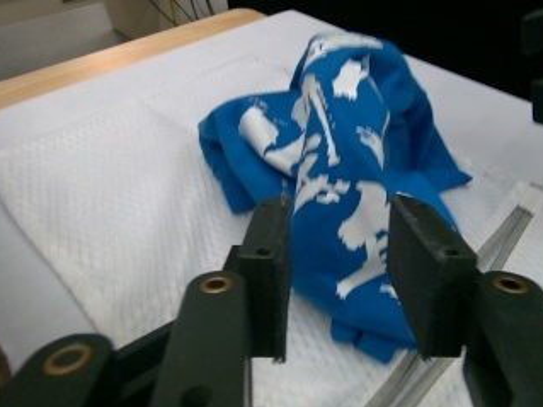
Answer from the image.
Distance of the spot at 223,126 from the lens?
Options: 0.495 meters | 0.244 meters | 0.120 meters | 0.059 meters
0.244 meters
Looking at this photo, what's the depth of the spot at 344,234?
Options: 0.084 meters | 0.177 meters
0.177 meters
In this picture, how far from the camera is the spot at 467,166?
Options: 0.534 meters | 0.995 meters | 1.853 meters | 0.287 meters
0.287 meters
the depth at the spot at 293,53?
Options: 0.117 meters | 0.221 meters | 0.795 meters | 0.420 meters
0.420 meters
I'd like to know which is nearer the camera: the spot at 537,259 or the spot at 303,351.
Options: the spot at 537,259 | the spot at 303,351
the spot at 303,351
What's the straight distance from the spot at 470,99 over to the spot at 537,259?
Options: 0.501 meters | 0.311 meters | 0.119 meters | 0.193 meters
0.193 meters
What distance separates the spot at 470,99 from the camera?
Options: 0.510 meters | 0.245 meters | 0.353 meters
0.353 meters
